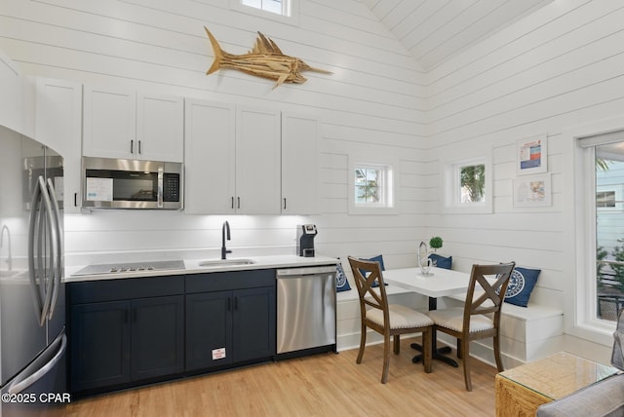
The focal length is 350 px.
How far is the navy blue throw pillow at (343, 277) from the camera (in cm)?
387.9
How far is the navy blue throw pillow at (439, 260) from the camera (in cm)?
436.1
